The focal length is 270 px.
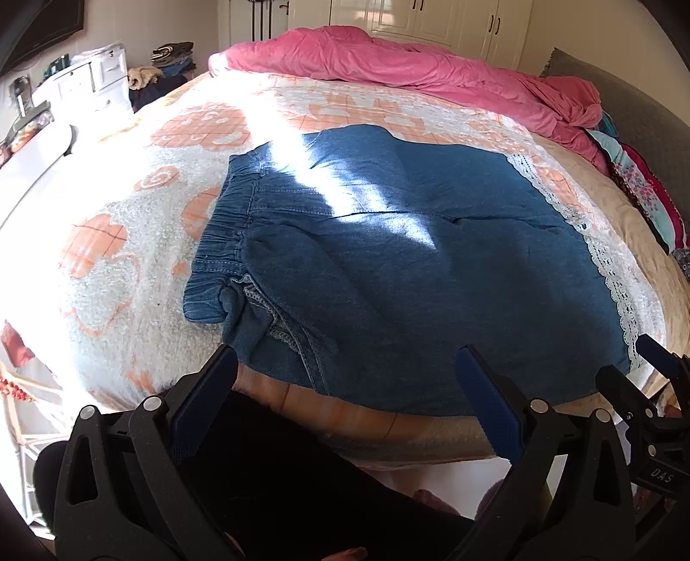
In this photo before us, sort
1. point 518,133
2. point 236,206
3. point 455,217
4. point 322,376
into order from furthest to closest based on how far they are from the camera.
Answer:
point 518,133, point 455,217, point 236,206, point 322,376

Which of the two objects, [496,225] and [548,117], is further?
[548,117]

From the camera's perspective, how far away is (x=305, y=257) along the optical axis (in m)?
0.184

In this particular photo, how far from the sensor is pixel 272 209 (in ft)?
0.707

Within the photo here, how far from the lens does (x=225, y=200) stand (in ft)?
0.712

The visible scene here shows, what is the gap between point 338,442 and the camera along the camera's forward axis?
0.162 m

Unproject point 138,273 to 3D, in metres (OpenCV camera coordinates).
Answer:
(-0.182, -0.005, 0.185)

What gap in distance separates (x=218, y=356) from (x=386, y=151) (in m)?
0.288

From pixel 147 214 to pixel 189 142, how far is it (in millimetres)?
183

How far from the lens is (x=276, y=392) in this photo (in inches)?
6.33

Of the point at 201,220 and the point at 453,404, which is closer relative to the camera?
the point at 453,404

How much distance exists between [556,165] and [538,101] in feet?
1.909

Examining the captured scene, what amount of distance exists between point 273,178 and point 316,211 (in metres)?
0.064

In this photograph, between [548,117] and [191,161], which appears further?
[548,117]

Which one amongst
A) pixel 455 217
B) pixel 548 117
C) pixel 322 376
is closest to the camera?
pixel 322 376

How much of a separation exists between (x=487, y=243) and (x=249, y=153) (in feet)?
0.877

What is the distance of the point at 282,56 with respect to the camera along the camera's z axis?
1.941 feet

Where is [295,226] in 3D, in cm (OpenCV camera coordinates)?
(-4.0, -4.4, 21.1)

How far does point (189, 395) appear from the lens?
0.230 ft

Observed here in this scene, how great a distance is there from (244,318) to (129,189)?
0.957ft

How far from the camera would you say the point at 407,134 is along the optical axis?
1.308ft

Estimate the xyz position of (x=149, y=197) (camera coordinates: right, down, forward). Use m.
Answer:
(-0.233, -0.097, 0.245)

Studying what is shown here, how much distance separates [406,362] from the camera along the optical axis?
0.523 feet
